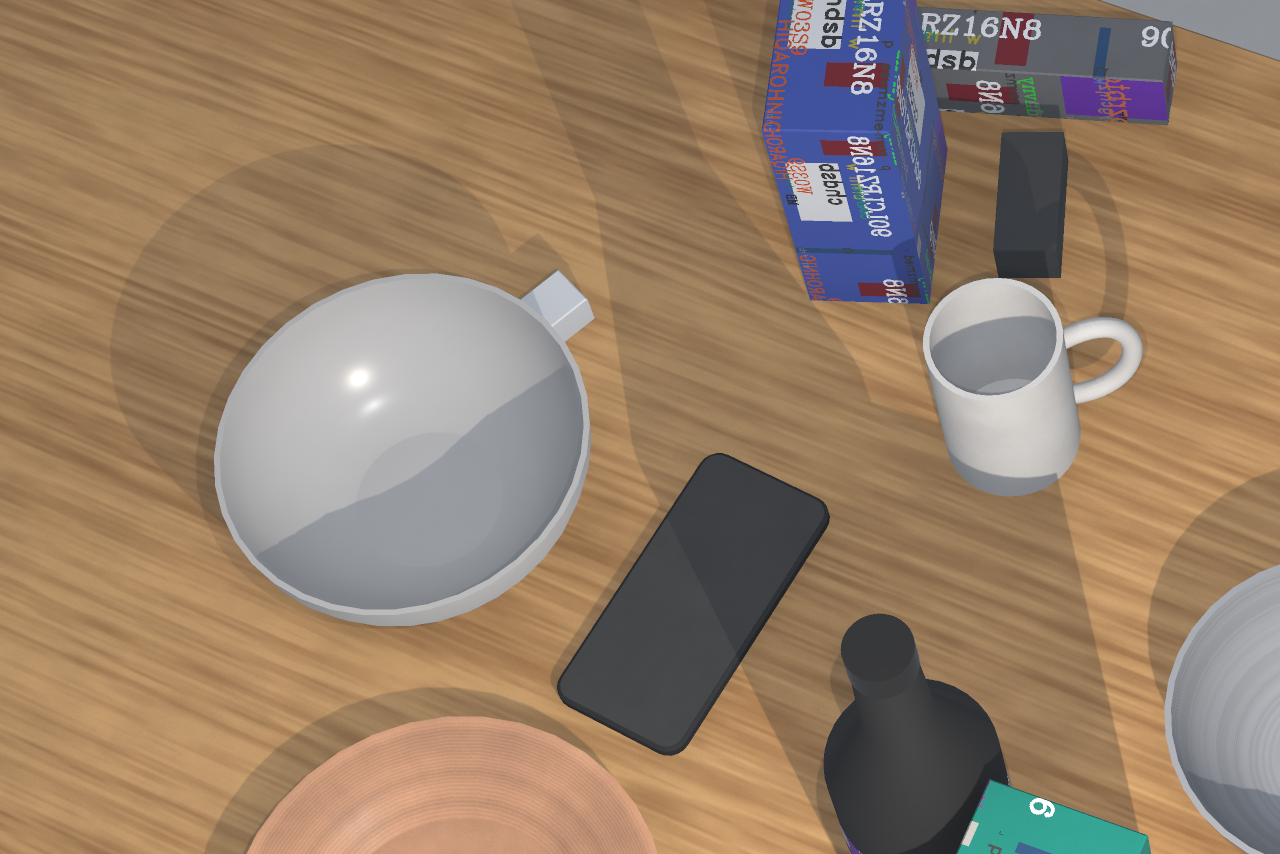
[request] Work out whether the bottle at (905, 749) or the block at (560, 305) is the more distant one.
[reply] the block
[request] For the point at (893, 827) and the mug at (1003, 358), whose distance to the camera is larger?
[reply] the mug at (1003, 358)
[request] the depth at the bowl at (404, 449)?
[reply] ~2.1 meters
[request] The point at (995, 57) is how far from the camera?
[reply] ~2.1 meters
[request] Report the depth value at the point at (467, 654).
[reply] ~2.0 meters
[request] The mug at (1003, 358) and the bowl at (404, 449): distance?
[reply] ~0.3 meters
